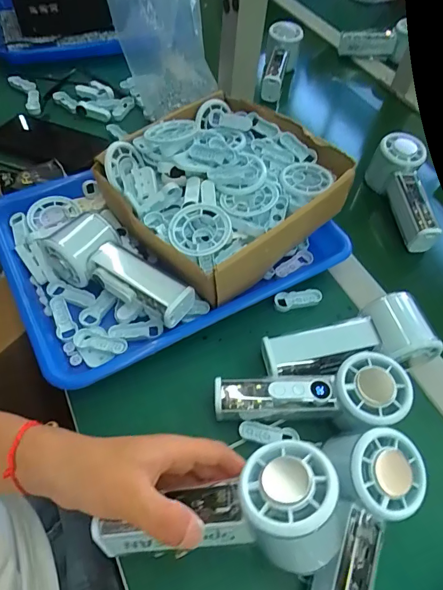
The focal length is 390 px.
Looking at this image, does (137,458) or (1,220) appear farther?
(1,220)

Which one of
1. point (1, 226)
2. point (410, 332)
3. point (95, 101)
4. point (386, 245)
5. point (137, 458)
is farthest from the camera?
point (95, 101)

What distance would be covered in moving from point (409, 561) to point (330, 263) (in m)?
0.275

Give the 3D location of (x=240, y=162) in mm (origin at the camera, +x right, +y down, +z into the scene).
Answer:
(20, -135, 402)

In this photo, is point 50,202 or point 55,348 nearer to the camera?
point 55,348

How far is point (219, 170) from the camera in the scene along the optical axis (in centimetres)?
39.7

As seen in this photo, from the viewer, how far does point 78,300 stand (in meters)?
0.396

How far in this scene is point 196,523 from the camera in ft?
0.757

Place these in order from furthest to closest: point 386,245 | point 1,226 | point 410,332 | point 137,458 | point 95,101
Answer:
point 95,101
point 386,245
point 1,226
point 410,332
point 137,458

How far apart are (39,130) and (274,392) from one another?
50.1 centimetres

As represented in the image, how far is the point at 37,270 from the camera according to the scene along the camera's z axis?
40.2 cm

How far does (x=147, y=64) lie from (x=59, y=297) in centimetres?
44.8

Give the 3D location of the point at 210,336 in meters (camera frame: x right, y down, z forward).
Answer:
(-0.011, 0.041, 0.394)

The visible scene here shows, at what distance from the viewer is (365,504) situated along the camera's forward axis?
0.864 ft

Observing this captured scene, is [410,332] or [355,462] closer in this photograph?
[355,462]

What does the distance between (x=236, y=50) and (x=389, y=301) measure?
1.202 feet

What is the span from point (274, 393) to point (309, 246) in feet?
0.640

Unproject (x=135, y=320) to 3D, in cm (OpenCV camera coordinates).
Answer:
(-8.4, 2.5, 38.3)

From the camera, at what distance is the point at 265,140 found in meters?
0.442

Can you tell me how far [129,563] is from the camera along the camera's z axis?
11.15 inches

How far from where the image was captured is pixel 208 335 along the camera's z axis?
0.394 metres

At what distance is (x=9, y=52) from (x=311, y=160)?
1.756ft

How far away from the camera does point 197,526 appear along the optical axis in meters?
0.230
